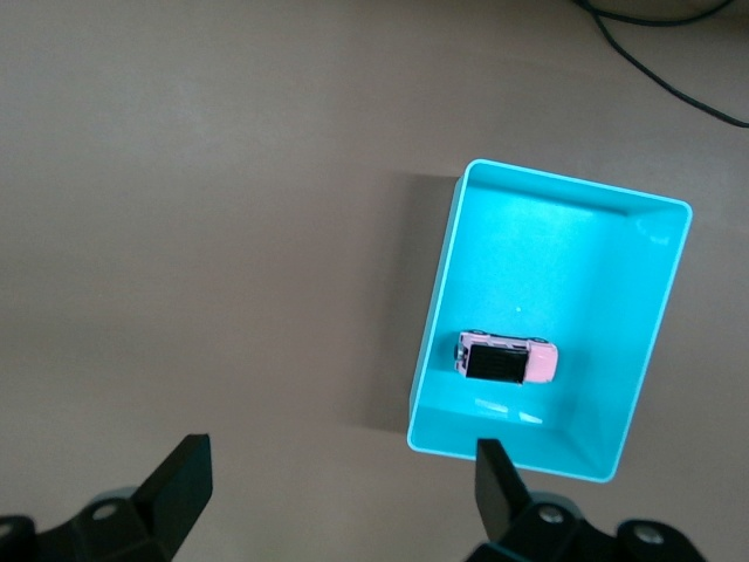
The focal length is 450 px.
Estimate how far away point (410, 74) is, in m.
0.535
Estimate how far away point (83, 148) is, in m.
0.546
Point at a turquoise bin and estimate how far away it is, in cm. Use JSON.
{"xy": [563, 260], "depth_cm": 57.0}
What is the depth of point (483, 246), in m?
0.567
